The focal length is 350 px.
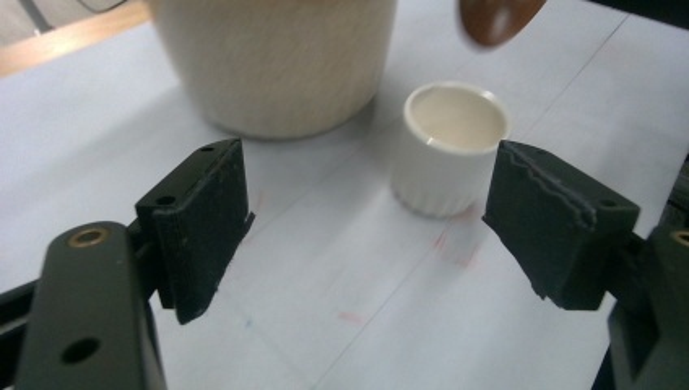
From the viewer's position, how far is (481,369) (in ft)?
0.616

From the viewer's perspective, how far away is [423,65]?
0.354 meters

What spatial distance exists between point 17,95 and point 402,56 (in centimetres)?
35.4

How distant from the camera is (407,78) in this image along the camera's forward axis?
34.0 cm

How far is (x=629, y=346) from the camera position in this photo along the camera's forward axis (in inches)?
2.53

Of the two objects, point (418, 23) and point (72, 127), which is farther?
point (418, 23)

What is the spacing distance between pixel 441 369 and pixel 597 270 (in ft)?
0.436

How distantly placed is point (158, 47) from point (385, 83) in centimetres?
23.6

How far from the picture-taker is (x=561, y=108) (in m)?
0.324

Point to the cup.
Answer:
[450,147]

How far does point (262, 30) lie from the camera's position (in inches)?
7.49

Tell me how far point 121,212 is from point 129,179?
0.029 metres

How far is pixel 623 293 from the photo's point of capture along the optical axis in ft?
0.238

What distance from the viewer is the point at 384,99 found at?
0.320 meters

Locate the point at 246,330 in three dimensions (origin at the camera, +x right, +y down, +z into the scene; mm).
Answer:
(-55, 76, 196)

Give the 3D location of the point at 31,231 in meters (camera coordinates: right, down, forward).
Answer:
(-0.203, 0.024, 0.227)

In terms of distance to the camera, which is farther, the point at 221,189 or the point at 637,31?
the point at 637,31

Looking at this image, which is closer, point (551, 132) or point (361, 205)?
point (361, 205)
